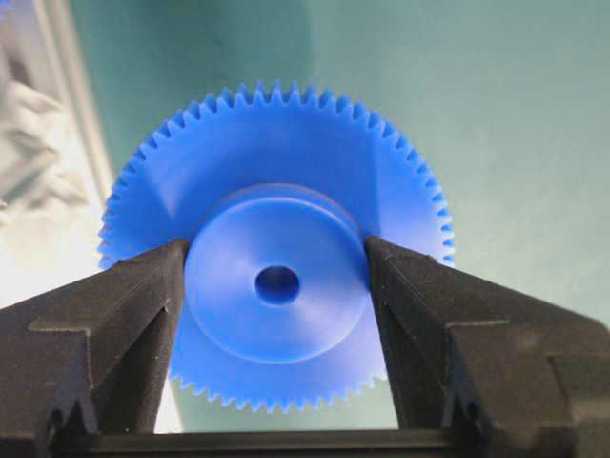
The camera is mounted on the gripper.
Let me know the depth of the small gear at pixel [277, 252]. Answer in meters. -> 0.156
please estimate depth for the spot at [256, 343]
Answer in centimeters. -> 16.5
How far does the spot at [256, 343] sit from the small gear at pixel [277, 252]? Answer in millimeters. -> 28
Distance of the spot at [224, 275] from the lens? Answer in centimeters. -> 15.8
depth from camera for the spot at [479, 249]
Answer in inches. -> 11.6
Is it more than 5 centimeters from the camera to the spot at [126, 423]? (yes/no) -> yes
